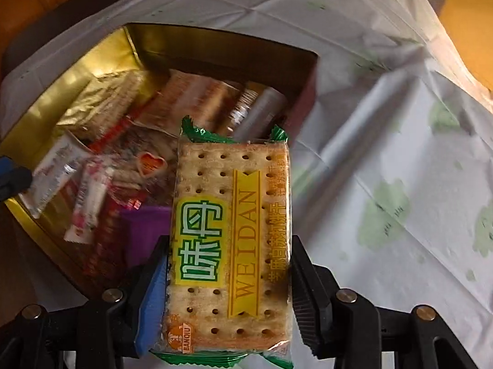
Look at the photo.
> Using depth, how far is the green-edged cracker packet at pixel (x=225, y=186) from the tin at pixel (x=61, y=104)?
about 30.1 centimetres
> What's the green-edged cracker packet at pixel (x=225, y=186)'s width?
about 4.6 centimetres
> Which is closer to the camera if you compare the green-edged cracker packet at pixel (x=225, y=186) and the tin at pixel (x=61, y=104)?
the green-edged cracker packet
